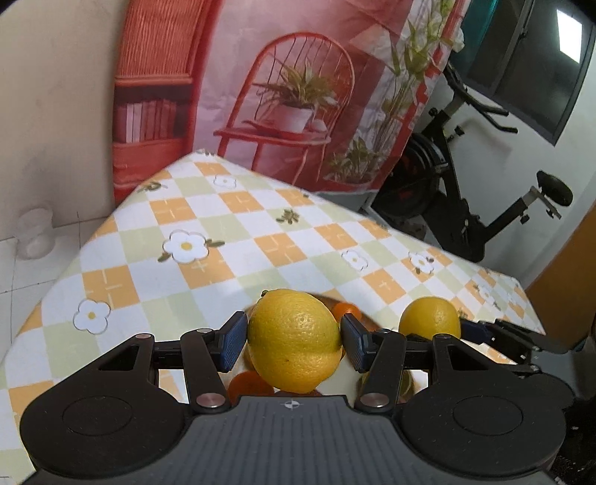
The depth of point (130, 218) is 12.5 inches.
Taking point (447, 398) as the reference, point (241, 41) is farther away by 19.0 inches.
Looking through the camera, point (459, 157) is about 53.6 inches away.
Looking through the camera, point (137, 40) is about 15.5 inches away.
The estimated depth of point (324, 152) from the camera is 39.4 inches.
